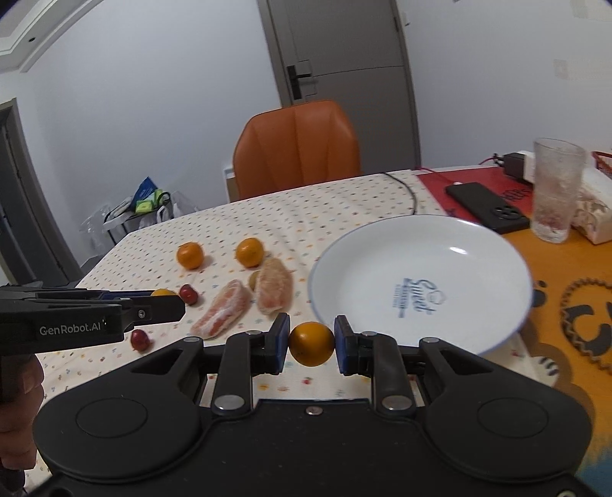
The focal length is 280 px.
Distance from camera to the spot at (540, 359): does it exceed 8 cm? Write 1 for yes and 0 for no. 1
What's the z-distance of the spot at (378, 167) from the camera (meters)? 1.961 m
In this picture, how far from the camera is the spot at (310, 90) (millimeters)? 1663 mm
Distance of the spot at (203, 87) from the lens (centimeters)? 162.4 cm
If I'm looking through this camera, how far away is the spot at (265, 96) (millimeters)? 1689 mm
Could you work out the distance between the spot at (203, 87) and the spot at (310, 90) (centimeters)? 74.2 cm
